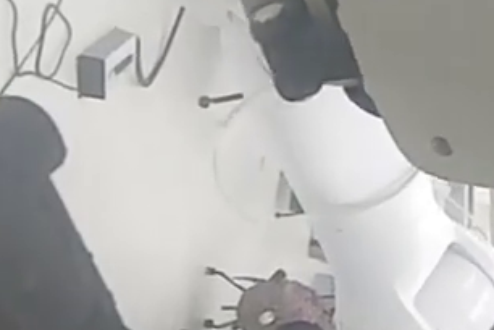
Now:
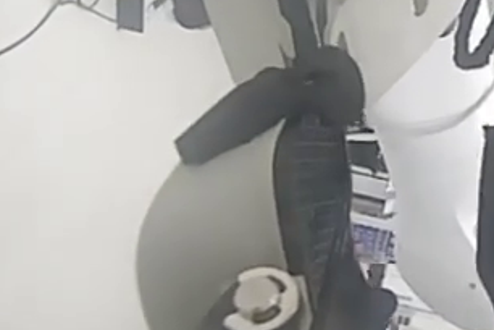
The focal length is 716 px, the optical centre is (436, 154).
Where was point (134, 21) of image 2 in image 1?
[96, 88]
